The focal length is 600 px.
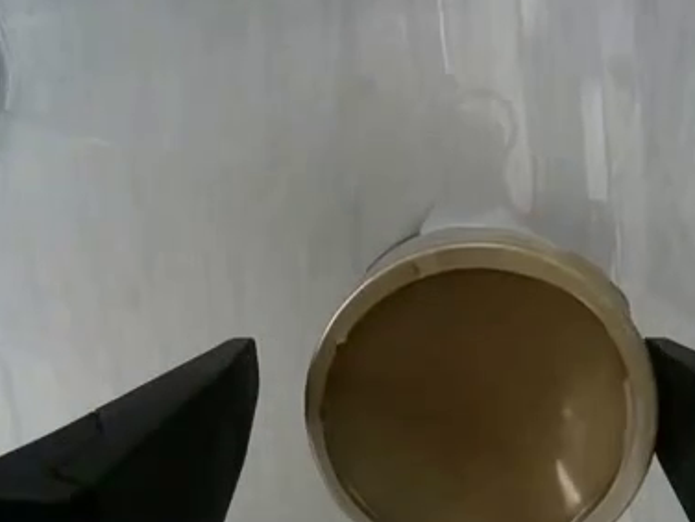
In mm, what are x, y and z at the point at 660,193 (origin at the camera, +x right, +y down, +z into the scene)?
(103, -22, 189)

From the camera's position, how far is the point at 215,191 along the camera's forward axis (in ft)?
0.707

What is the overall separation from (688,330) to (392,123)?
123 millimetres

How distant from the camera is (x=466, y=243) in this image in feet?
0.304

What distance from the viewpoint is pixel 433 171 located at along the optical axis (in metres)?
0.201

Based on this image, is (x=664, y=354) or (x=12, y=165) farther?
(x=12, y=165)

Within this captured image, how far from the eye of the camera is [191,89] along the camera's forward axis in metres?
0.211

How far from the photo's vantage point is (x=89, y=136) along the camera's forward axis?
0.722 ft

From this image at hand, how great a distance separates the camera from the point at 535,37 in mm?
188

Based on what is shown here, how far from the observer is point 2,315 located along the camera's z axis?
238 mm

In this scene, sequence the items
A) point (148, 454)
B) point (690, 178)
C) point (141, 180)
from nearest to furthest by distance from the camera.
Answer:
point (148, 454), point (690, 178), point (141, 180)

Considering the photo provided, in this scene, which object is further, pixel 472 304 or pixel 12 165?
pixel 12 165

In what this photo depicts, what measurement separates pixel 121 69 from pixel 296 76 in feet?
0.204

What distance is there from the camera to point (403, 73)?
0.197 m

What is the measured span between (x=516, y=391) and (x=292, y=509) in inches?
6.24

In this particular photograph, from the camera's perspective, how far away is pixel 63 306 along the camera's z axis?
233 mm

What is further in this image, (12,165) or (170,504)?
(12,165)

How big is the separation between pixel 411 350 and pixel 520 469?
29mm

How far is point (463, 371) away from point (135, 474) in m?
0.056

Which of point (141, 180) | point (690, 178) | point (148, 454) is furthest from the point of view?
point (141, 180)

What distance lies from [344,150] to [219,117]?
45 mm

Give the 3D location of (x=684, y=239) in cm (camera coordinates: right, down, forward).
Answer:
(11.2, -0.7, 19.0)

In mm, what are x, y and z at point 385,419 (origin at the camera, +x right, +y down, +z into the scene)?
(7, 28, 104)
